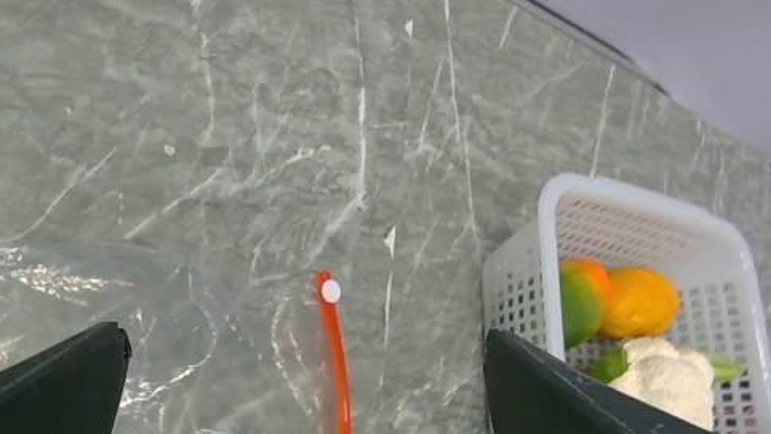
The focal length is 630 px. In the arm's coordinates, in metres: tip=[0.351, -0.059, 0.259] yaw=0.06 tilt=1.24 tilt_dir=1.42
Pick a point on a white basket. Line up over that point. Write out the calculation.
White basket: pixel (613, 223)
Where the gripper would land: (96, 408)
Error right in the image: about 0.358 m
Error up in the image: about 0.155 m
Image right, in the arm's axes = (cos(yaw), sin(yaw)) = (cos(0.06), sin(0.06)) = (0.998, 0.060)
Image up, in the arm's axes = (-sin(yaw), cos(yaw)) = (-0.060, 0.998)
Move = error right * image right + error up * image up = 0.358 * (0.998, 0.060) + 0.155 * (-0.060, 0.998) = (0.348, 0.176) m
Goal = tip + move = (0.351, -0.059) + (0.348, 0.176) = (0.699, 0.117) m
Distance to move = sqrt(0.348^2 + 0.176^2) = 0.390 m
Lined up already (within 0.02 m)? 0.390 >= 0.02, so no
